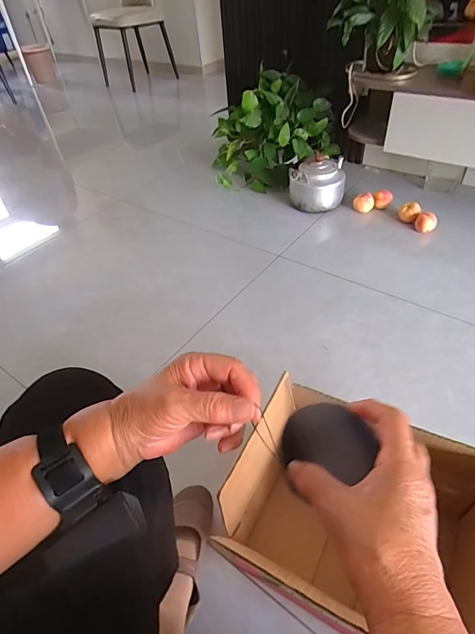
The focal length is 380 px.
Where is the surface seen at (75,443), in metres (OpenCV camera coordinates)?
(-0.128, 0.100, 0.304)

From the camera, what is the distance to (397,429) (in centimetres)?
27.9

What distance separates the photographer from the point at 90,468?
0.30 metres

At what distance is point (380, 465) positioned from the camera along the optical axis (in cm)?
26.2

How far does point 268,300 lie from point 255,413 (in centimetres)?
85.2

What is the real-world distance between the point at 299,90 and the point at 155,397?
175.9 centimetres

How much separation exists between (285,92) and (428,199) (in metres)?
0.72

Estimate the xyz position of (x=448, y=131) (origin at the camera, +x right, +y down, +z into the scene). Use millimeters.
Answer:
(696, -612, 1268)

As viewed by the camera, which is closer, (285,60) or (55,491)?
(55,491)

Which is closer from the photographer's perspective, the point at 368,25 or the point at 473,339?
the point at 473,339

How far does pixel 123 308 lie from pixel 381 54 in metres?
1.11

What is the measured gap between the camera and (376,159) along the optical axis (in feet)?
5.49

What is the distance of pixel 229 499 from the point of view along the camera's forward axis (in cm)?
51.7

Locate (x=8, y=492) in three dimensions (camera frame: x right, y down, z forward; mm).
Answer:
(-168, 129, 282)

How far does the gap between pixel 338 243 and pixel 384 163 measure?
0.61m

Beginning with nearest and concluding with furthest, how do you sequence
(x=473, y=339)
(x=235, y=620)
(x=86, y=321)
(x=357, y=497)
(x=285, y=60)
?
1. (x=357, y=497)
2. (x=235, y=620)
3. (x=473, y=339)
4. (x=86, y=321)
5. (x=285, y=60)

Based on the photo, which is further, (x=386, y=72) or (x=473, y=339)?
(x=386, y=72)

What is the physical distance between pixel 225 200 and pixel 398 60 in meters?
0.75

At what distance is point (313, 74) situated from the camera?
1.68 m

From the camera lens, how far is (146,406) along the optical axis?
0.29 meters

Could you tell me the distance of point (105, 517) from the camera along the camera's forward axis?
11.58 inches

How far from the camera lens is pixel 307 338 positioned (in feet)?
3.31

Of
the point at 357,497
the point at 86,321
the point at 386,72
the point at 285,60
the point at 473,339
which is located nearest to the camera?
the point at 357,497
